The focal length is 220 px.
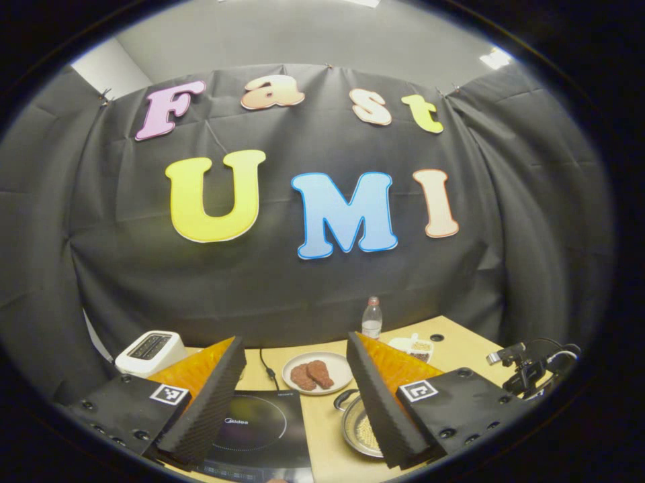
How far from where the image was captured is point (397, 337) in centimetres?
66.5

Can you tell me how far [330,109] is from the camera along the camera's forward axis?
76.3 cm

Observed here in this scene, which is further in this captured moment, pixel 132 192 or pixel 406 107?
pixel 406 107

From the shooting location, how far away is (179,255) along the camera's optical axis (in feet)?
1.886

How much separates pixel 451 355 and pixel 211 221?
933 mm

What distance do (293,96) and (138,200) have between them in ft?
2.637

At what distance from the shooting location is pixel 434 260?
800mm

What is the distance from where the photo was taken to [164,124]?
1.892 ft

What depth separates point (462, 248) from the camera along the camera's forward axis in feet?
2.712

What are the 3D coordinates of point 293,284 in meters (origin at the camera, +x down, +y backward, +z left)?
(0.166, -0.706, 0.096)

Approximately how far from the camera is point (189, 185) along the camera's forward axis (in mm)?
590

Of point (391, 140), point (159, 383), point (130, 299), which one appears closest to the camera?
point (159, 383)

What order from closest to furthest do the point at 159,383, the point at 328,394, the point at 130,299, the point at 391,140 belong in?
the point at 159,383 → the point at 328,394 → the point at 130,299 → the point at 391,140

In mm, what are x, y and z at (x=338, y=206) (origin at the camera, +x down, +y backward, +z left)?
(-138, -737, -59)

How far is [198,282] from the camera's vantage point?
1.993 ft

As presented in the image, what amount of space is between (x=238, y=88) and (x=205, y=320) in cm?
112.7

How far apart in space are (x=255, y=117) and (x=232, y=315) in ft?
2.819

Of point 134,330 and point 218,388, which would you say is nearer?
point 218,388

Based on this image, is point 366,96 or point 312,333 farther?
point 366,96

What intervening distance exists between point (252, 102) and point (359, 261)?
85.5cm

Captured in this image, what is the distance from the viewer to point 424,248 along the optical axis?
797 mm

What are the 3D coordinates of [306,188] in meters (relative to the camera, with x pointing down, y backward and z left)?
(-0.202, -0.702, 0.050)

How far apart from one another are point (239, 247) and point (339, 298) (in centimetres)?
39.8
